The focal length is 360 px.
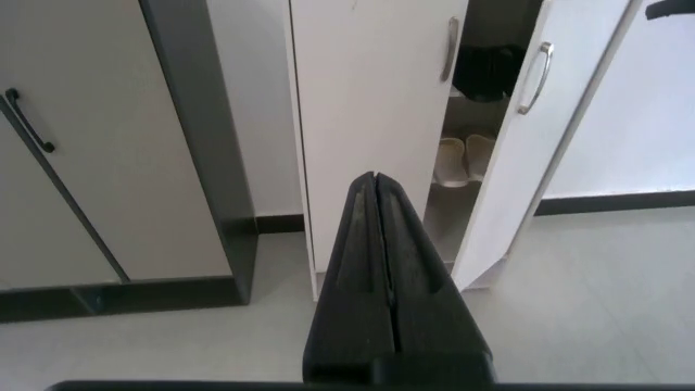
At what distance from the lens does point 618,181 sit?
1068 mm

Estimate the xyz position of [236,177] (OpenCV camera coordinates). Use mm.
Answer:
(-252, -52, 809)

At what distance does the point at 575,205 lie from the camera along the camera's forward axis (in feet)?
3.567

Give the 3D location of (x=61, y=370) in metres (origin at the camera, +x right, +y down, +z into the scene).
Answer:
(-0.603, 0.360, 0.744)

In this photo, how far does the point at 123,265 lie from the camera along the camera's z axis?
2.353 ft

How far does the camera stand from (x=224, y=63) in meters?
0.721

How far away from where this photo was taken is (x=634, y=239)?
103.0 cm

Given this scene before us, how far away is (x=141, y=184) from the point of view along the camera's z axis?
0.590 metres

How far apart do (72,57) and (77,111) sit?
80mm

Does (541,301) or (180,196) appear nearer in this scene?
(180,196)

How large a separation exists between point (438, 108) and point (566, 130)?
237mm

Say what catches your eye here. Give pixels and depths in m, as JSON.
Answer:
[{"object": "dark baseboard strip", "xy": [608, 203], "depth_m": 1.097}]

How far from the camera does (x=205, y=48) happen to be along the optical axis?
0.625 metres

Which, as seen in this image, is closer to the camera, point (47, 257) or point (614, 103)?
point (47, 257)

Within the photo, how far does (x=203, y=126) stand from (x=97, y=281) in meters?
0.432

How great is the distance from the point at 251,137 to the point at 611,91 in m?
0.877

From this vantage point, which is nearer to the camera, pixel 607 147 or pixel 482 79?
pixel 482 79

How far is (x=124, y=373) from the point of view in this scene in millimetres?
741
